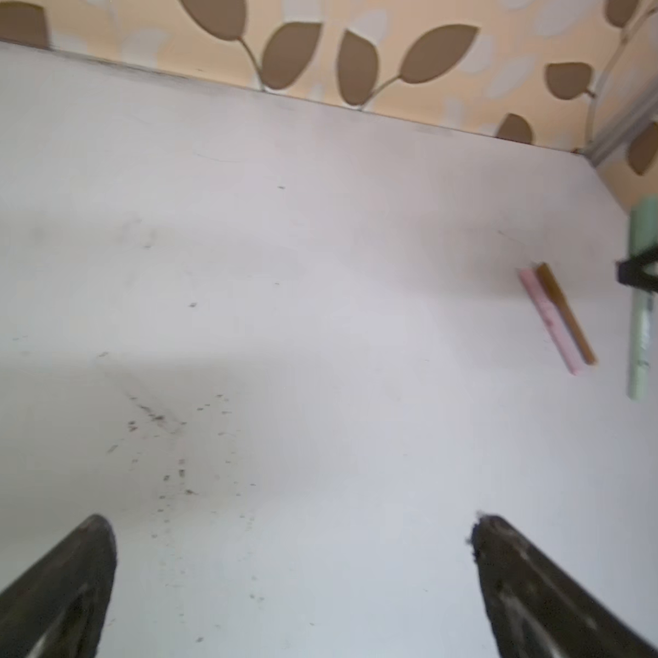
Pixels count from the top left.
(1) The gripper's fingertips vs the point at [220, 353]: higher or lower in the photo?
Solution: In the photo, the gripper's fingertips appear lower than the point at [220, 353].
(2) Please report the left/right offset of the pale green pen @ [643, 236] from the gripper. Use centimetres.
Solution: Just about 25.0 centimetres to the right.
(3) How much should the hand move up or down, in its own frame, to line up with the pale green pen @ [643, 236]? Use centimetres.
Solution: Move the gripper 2.6 centimetres up.
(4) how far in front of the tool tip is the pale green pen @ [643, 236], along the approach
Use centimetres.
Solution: The pale green pen @ [643, 236]: 19.6 centimetres.
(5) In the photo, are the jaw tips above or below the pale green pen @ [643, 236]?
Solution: The jaw tips appear below the pale green pen @ [643, 236] in the photo.
